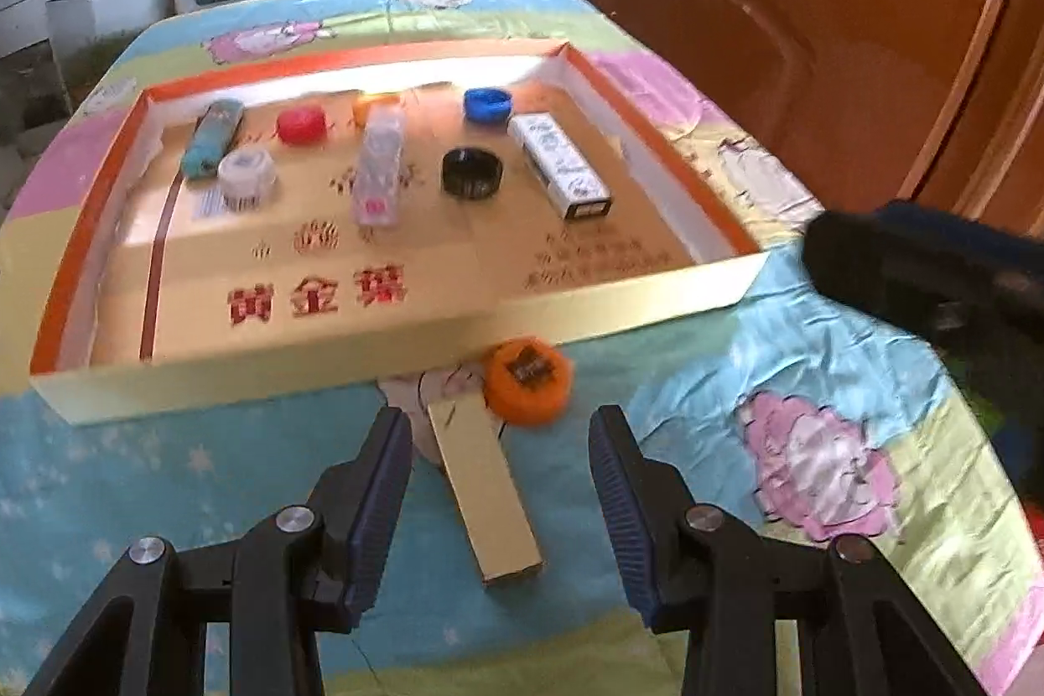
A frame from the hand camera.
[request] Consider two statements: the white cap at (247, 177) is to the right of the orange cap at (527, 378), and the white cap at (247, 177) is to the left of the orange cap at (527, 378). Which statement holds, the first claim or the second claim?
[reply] the second claim
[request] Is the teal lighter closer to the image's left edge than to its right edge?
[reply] yes
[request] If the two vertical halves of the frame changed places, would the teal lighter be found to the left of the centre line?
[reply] no
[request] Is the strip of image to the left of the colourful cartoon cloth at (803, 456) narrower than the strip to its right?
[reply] no
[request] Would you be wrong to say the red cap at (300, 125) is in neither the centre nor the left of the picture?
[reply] yes
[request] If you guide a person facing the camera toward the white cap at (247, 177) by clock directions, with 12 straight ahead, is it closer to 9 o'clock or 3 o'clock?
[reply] 3 o'clock
